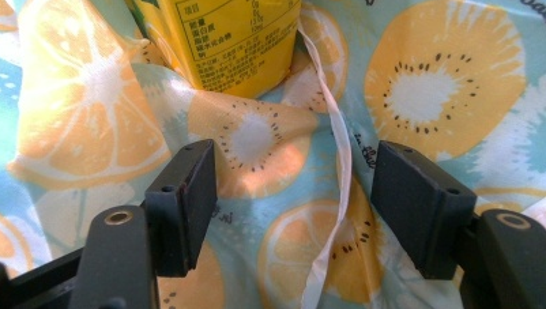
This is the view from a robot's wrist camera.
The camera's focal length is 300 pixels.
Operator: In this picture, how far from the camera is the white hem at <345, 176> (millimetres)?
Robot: around 109 mm
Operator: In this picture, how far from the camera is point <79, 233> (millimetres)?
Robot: around 95 mm
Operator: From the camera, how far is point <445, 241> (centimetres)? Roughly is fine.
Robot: around 7 cm
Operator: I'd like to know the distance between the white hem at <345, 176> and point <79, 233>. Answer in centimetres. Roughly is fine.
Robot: around 9 cm
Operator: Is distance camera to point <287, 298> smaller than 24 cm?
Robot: yes
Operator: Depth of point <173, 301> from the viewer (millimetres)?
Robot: around 91 mm
